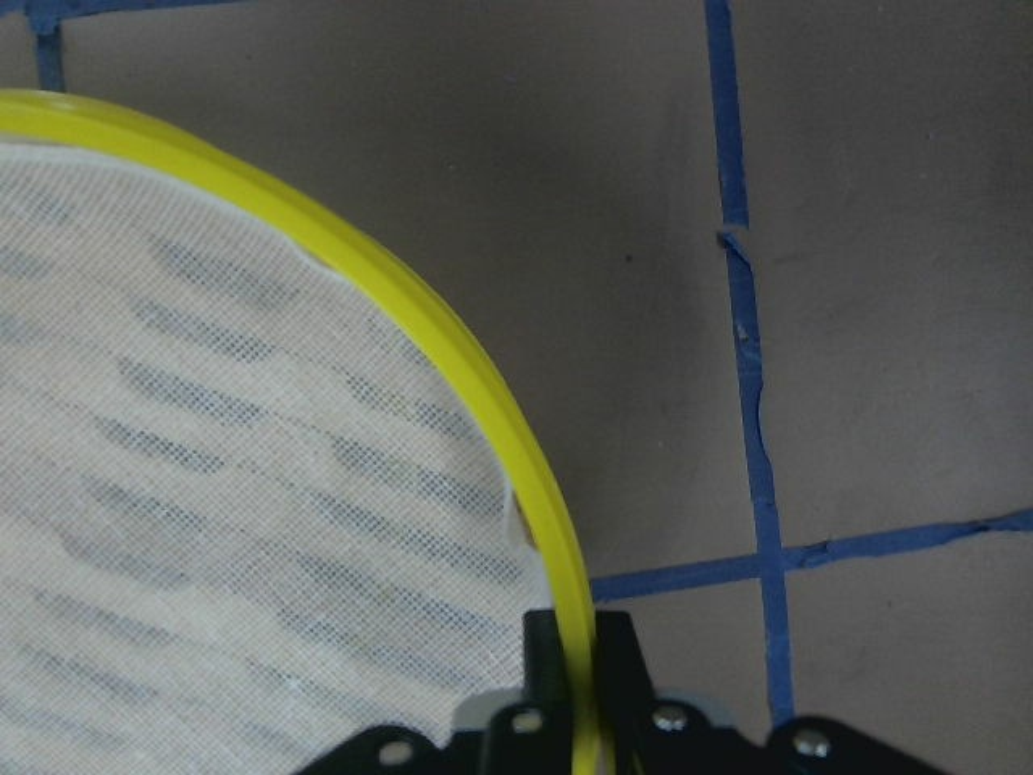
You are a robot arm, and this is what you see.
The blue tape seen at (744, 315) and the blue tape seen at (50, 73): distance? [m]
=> 0.268
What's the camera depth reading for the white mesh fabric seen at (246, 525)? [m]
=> 0.171
